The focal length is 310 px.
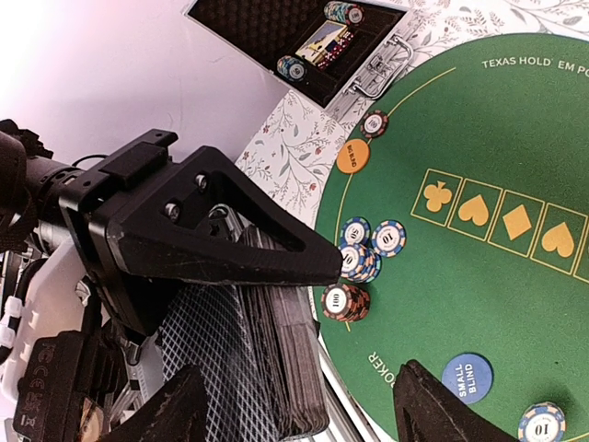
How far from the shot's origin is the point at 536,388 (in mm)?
185

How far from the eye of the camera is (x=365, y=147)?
385 mm

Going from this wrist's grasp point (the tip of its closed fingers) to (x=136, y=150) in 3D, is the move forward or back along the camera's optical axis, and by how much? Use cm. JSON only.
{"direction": "forward", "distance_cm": 2.5}

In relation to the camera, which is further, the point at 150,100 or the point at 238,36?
the point at 150,100

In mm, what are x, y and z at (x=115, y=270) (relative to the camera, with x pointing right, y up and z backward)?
(-66, -19, -101)

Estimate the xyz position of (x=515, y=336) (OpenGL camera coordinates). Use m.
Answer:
(0.192, -0.102, -0.214)

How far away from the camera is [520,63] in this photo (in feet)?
0.865

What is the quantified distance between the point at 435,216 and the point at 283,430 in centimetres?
27.3

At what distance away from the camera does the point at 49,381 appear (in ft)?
0.220

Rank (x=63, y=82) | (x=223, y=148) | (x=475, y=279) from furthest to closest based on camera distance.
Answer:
(x=223, y=148) > (x=63, y=82) > (x=475, y=279)

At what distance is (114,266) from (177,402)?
0.054 metres

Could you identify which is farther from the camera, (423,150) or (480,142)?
(423,150)

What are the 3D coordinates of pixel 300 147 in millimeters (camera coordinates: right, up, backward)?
(7, 111, -479)

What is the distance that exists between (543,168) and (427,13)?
0.996 ft

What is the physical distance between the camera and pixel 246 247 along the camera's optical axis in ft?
0.342

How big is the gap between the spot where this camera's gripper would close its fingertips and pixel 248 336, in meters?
0.023

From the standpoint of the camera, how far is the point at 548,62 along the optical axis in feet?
0.785

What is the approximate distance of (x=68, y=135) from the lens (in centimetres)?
47.1

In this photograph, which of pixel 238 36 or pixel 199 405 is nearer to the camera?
pixel 199 405

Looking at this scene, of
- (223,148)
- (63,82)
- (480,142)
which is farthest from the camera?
(223,148)

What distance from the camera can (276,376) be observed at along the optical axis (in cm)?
9.1

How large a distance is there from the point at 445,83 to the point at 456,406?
14.58 inches

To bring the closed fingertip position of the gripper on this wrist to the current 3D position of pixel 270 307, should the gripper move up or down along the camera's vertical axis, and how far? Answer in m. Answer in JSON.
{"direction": "up", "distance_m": 0.023}

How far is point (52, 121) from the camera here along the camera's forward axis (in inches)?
17.23

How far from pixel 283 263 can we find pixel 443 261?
0.235m

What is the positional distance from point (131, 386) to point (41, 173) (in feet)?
2.502

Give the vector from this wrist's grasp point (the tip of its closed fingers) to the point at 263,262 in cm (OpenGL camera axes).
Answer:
(-1.2, 3.8, -0.9)
